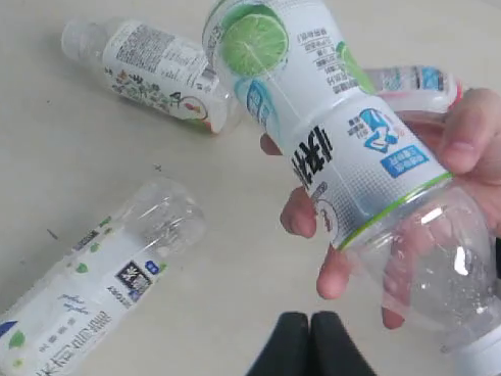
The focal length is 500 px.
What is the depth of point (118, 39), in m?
0.466
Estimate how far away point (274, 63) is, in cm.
18.9
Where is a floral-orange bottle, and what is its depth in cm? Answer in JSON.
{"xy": [150, 69], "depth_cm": 45.6}
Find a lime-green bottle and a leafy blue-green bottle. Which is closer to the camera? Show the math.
Lime-green bottle: pixel (334, 148), depth: about 18.5 cm
Leafy blue-green bottle: pixel (79, 295), depth: about 35.0 cm
Comparison: 18.5 < 35.0
Answer: lime-green bottle
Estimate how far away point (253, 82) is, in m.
0.192
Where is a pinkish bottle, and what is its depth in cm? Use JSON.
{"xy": [415, 83], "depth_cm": 46.5}
